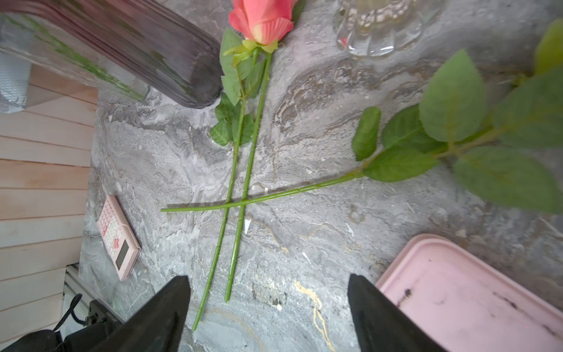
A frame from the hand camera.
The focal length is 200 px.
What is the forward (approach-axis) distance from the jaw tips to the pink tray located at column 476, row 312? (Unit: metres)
approx. 0.014 m
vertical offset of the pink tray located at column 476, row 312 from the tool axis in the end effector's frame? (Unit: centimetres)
down 4.2 cm
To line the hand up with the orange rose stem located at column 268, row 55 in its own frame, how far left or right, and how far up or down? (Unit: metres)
left 0.004 m, up 0.101 m
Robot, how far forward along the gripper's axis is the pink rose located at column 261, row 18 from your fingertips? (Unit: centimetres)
approx. 18.6 cm
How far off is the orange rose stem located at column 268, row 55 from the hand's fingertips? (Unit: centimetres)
approx. 24.4 cm
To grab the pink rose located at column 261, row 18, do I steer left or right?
left
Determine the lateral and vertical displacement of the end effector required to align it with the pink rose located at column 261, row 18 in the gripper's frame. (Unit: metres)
left 0.012 m, up 0.131 m
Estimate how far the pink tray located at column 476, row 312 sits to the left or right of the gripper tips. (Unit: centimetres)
right 13.1 cm
